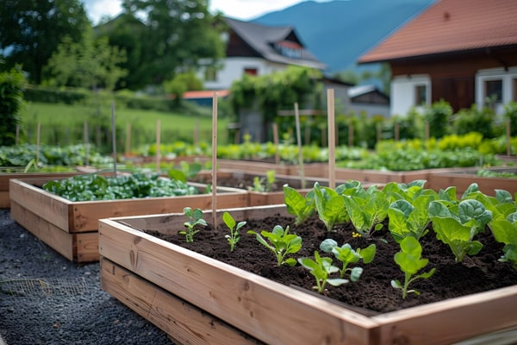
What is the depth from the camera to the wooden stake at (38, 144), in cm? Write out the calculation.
Edge pixels: (39, 121), (37, 166)
Actual size across the line of sight: about 39.5 cm
Size in pixels = sqrt((39 - 37)^2 + (166 - 121)^2) = 45 px
Focal length: about 560 px
Distance from the camera = focal length * actual size / size in pixels = 560 * 39.5 / 45 = 491.6 cm
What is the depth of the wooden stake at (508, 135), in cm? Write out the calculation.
Edge pixels: (508, 118), (508, 156)
Actual size across the line of sight: about 40.1 cm
Size in pixels = 156 - 118 = 38 px
Distance from the camera = focal length * actual size / size in pixels = 560 * 40.1 / 38 = 590.9 cm
